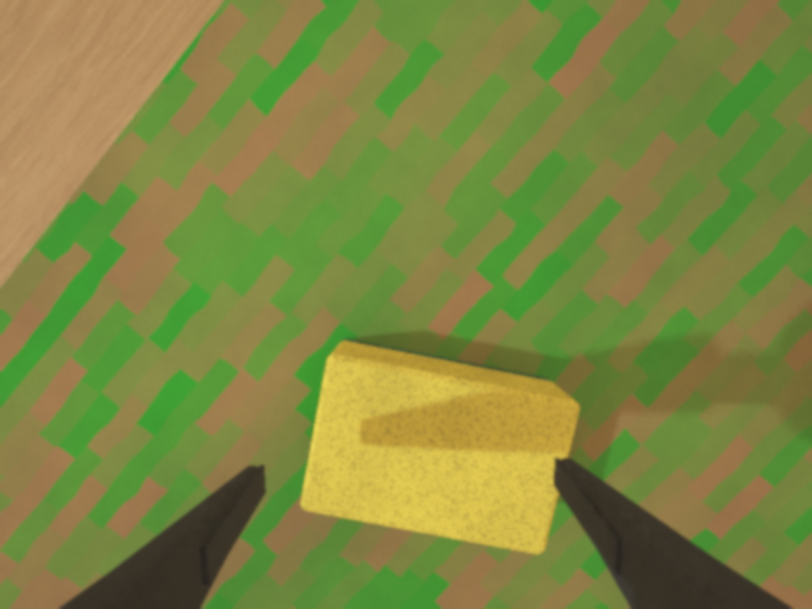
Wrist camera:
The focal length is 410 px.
If I'm the end effector, what's the offset to the spot at pixel column 484, row 183 from my fingertips?
Right: 1.4 in, up: 4.3 in and forward: 2.7 in

From the fingertips, how far forward (along the gripper axis) is the sponge?
1.2 in

distance camera the spot at pixel column 608, row 127
7.7 in

In gripper-forward terms, how far away is the spot at pixel column 631, row 24 from the tips?
2.7 in

Per the end effector's camera, does it need to go up or down to point at the spot at pixel column 608, row 127?
Up

